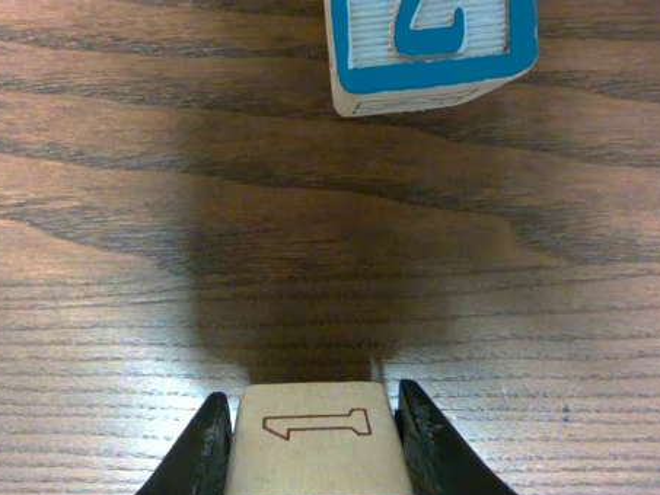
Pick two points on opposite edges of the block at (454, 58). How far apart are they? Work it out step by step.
Physical span ≈ 3.0 cm
Opposite edges: (330, 58), (535, 58)
Apparent span = 535 - 330 = 205 px
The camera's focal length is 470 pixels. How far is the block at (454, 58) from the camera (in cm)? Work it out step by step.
Depth = focal length * physical span / apparent span = 470 * 3.0 / 205 = 6.9 cm
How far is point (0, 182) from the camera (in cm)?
10.6
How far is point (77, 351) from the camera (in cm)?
11.2
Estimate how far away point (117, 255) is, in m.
0.11
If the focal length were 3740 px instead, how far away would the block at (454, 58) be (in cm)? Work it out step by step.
Depth = focal length * physical span / apparent span = 3740 * 3.0 / 205 = 54.7 cm
